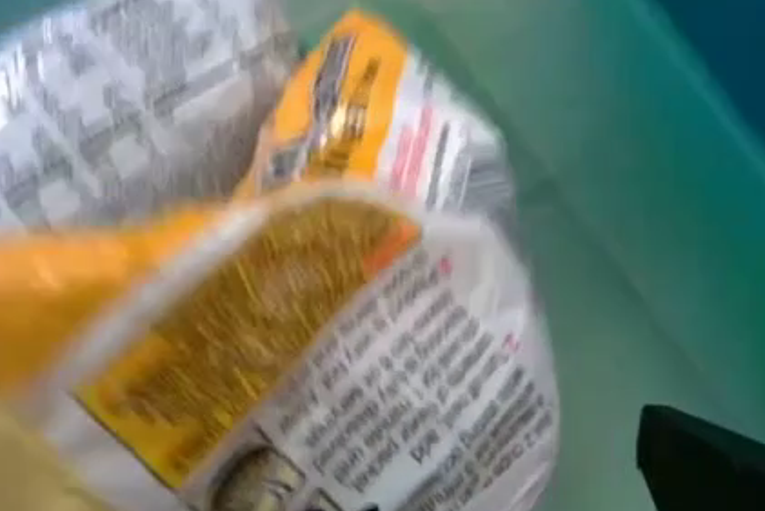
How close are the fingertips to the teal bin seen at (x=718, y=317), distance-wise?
about 0.122 meters

